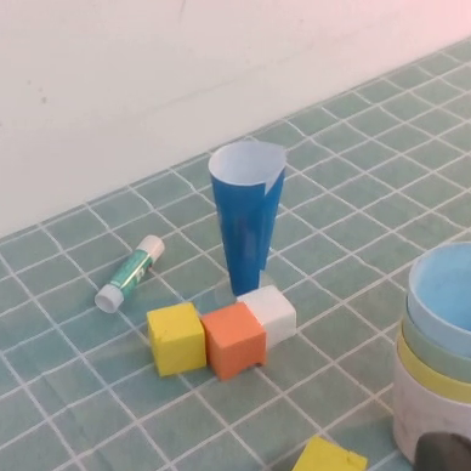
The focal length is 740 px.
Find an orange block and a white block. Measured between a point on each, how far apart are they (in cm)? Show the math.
Orange block: at (236, 334), depth ~ 50.7 cm
White block: at (273, 310), depth ~ 53.3 cm
Gap in the image plane ~ 3.3 cm
Depth gap = 53.3 - 50.7 = 2.6 cm
Total distance = sqrt(gap in the image plane**2 + depth gap**2) = sqrt(3.3**2 + 2.6**2) = 4.2 cm
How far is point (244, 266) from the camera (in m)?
0.558
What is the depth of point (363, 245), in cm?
62.9
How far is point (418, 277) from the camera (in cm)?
40.0
